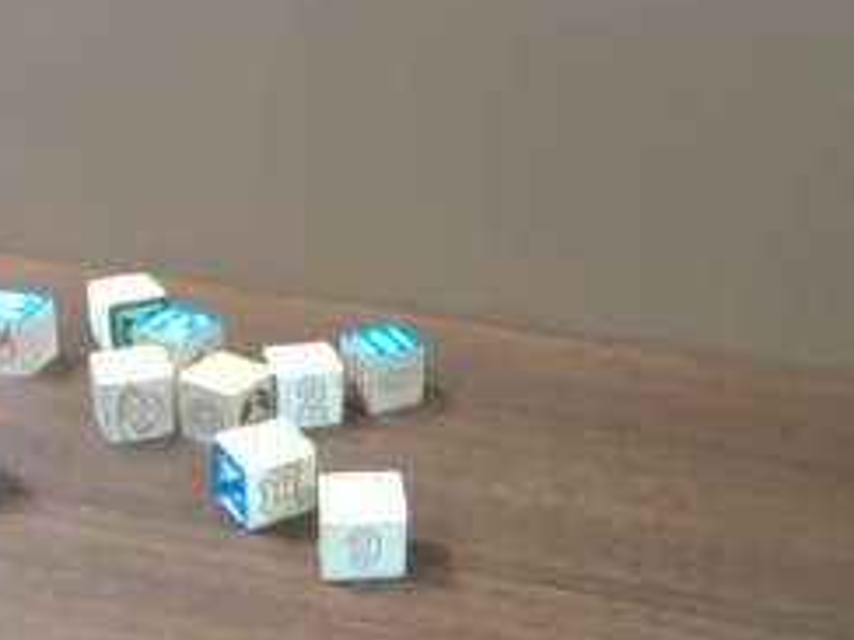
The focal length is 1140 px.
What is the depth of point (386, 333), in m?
0.538
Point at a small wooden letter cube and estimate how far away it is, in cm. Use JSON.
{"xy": [131, 368], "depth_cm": 48.5}
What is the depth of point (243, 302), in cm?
63.5
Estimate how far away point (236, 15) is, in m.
0.592
